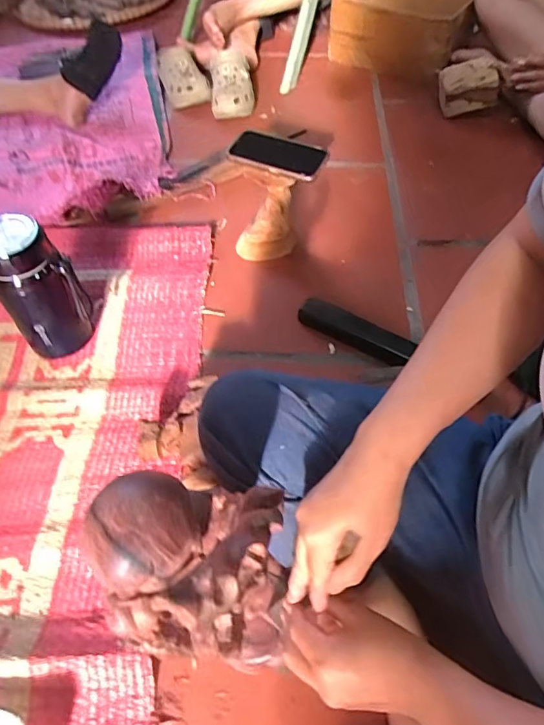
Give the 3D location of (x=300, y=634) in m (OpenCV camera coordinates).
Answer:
(0.023, 0.218, 0.386)

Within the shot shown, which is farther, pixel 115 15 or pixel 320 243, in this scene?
pixel 115 15

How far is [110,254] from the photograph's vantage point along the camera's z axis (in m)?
0.842

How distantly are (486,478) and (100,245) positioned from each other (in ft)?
2.395

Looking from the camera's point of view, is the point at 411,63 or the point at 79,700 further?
the point at 411,63

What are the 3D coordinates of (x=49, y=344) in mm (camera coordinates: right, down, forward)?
(-327, -26, 706)

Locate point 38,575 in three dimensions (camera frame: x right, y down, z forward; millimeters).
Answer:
(-273, 249, 562)

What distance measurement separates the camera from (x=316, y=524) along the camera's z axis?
0.359m

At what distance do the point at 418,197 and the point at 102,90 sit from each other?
74.6cm

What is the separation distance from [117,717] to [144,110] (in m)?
1.103

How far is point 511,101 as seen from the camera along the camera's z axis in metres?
1.045

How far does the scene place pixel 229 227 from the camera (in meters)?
0.919

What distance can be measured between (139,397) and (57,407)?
0.381ft

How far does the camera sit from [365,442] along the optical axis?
365 millimetres

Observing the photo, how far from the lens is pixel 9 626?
528 mm

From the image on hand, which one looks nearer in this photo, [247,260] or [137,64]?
[247,260]

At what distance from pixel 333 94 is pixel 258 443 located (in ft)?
3.496

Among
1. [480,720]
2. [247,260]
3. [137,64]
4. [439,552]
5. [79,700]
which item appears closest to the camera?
[480,720]

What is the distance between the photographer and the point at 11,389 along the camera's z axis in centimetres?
69.8

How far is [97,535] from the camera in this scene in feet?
0.646

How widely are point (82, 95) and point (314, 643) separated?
1123mm

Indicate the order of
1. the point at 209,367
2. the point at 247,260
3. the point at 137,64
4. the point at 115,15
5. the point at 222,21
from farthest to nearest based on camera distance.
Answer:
the point at 115,15 → the point at 137,64 → the point at 222,21 → the point at 247,260 → the point at 209,367

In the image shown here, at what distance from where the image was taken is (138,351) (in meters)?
0.744
